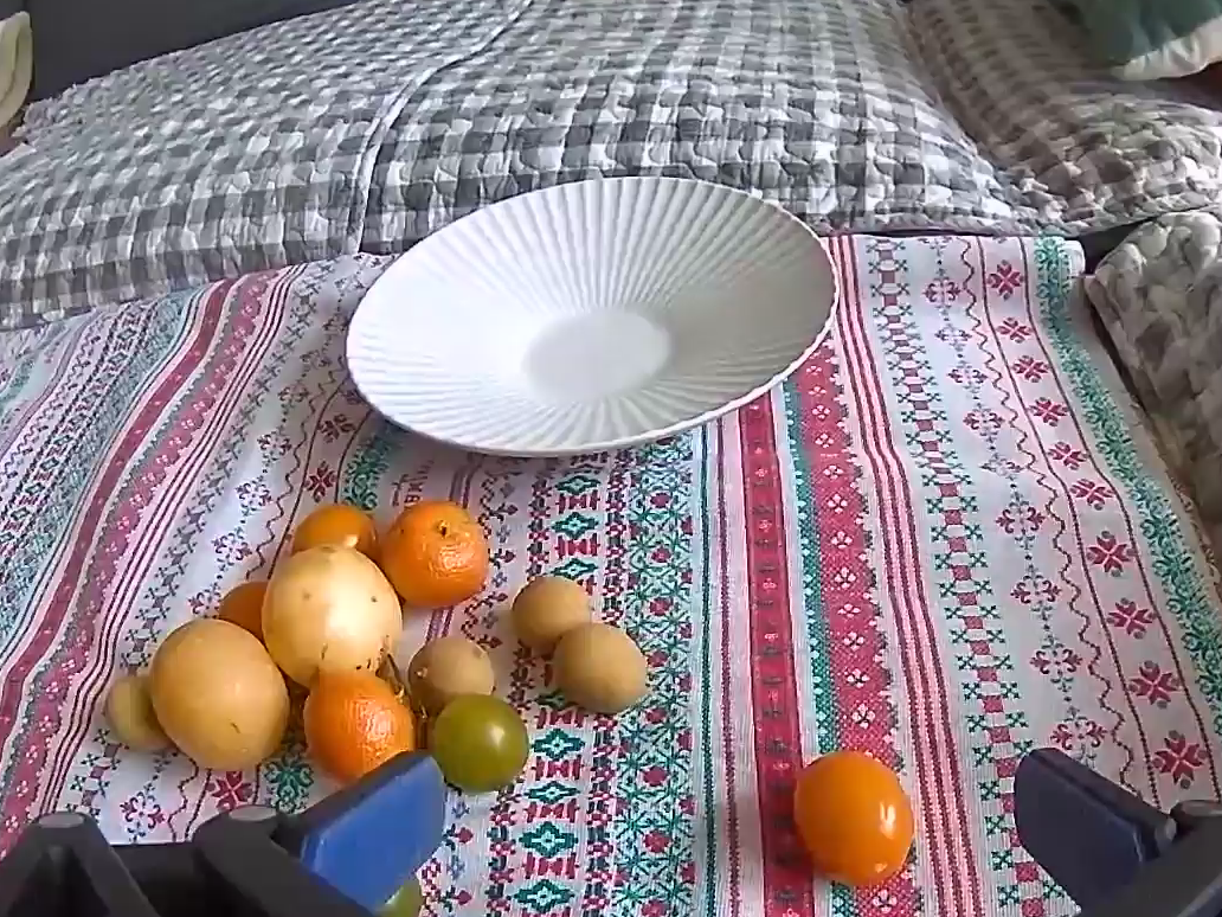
is the orange tomato located at (850, 803) thinner than 72 mm across
A. Yes
B. No
A. Yes
is the small brown kiwi-like fruit located at (600, 669) thinner than 40 mm across
A. No
B. Yes
B. Yes
closer one? the white ribbed plate / the orange tomato located at (850, 803)
A. the white ribbed plate
B. the orange tomato
B. the orange tomato
Need depth of the small brown kiwi-like fruit located at (600, 669) from the camera.
A. 406 mm
B. 262 mm
B. 262 mm
